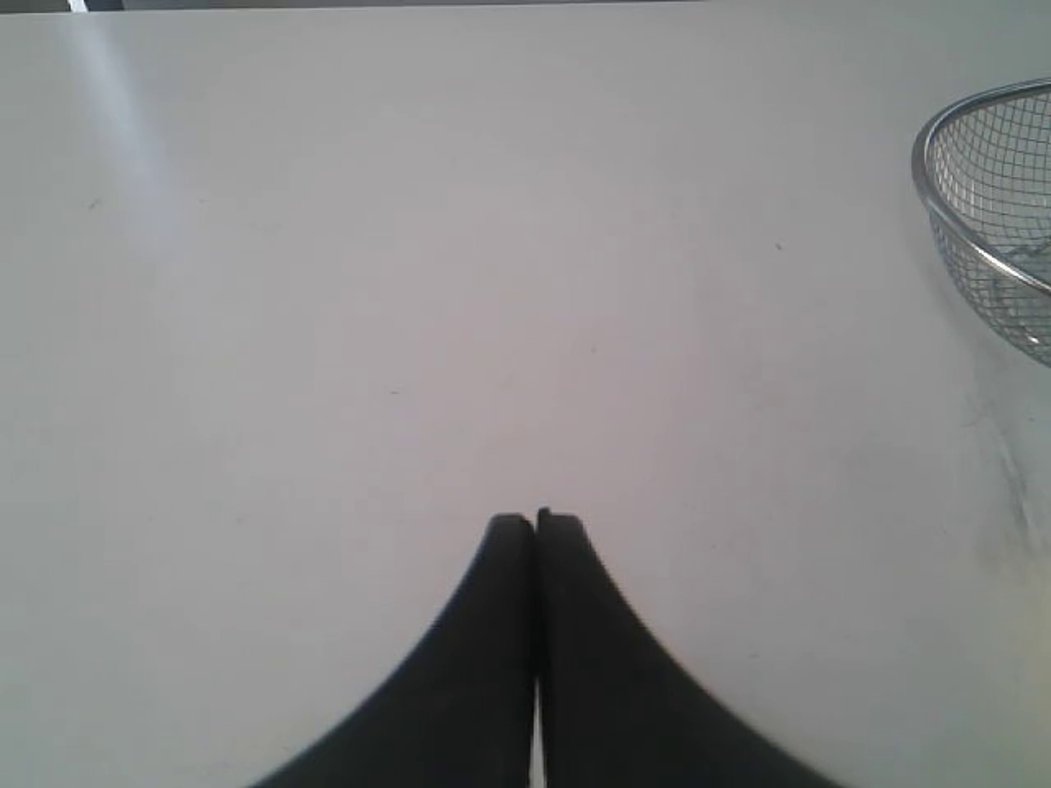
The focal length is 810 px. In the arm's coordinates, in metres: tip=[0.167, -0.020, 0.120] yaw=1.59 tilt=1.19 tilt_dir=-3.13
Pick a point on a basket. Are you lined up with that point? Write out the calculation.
Basket: pixel (994, 215)
Going straight down, the gripper lands: below the picture
Error right in the picture ~ 0.237 m
Error up in the picture ~ 0.283 m
Picture right, in the arm's axes = (cos(yaw), sin(yaw)) = (cos(1.59), sin(1.59)) = (-0.019, 1.000)
Picture up, in the arm's axes = (-sin(yaw), cos(yaw)) = (-1.000, -0.019)
Move = error right * picture right + error up * picture up = 0.237 * (-0.019, 1.000) + 0.283 * (-1.000, -0.019) = (-0.288, 0.232) m
Goal = tip + move = (0.167, -0.020) + (-0.288, 0.232) = (-0.121, 0.212) m
Distance to move = sqrt((-0.288)**2 + 0.232**2) = 0.370 m
Lined up (within 0.02 m)? 0.370 >= 0.02, so no
